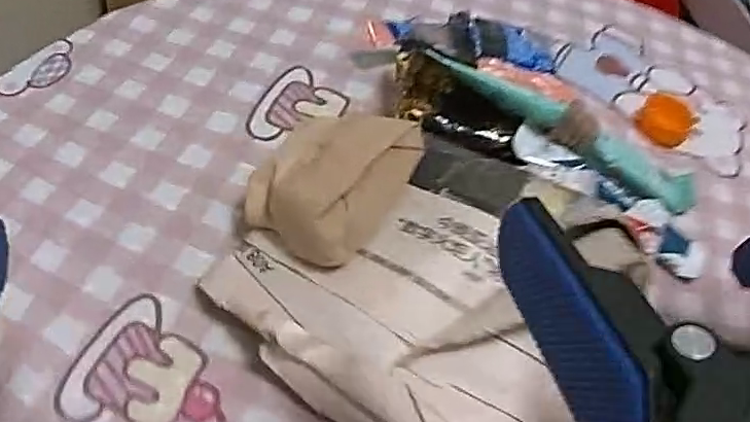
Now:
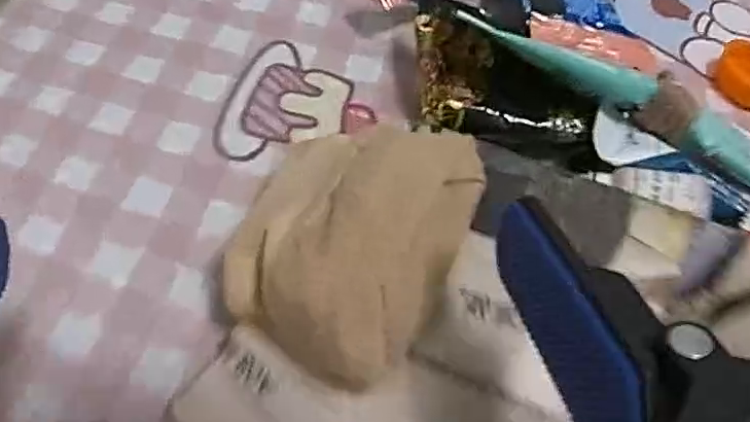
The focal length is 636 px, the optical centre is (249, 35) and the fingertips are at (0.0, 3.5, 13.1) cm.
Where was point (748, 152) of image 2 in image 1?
[648, 171]
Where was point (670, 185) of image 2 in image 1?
[564, 173]
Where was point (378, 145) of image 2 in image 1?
[353, 120]
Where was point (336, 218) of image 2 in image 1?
[321, 161]
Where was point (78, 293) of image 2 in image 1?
[141, 212]
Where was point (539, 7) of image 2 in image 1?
[488, 53]
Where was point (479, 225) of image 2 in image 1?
[417, 180]
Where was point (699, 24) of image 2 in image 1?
[634, 81]
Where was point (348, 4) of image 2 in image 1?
[352, 46]
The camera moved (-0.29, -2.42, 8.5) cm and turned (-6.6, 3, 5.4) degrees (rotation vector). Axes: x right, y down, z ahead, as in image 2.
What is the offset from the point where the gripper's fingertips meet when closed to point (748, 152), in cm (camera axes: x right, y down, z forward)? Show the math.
Match in image 1: (648, 171)
Lens distortion: too large to triangulate
Depth by eye ≈ 16.7 cm
Right of the camera ≈ 17.3 cm
Down from the camera ≈ 4.1 cm
Offset = (right, down, depth) − fingertips = (17.3, 4.1, 16.7) − (0.0, 3.5, 13.1) = (17.3, 0.6, 3.6) cm
Would the fingertips close on that exact spot? no
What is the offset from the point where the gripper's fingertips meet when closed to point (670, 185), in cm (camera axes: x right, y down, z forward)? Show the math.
Match in image 1: (564, 173)
Lens distortion: too large to triangulate
Depth by eye ≈ 14.3 cm
Right of the camera ≈ 11.5 cm
Down from the camera ≈ 4.1 cm
Offset = (right, down, depth) − fingertips = (11.5, 4.1, 14.3) − (0.0, 3.5, 13.1) = (11.5, 0.6, 1.2) cm
Would the fingertips close on that exact spot? no
